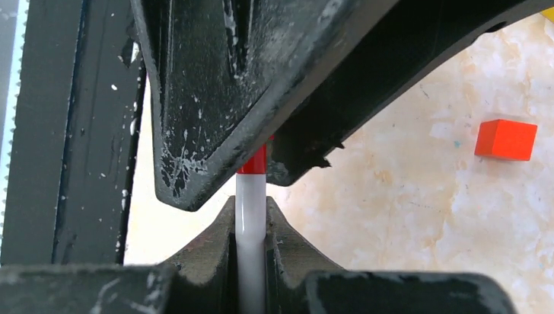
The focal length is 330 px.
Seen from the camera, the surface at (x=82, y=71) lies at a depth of 28.5 centimeters.
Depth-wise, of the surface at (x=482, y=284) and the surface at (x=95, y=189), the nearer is the surface at (x=482, y=284).
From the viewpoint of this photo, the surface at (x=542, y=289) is 24.9 centimeters away.
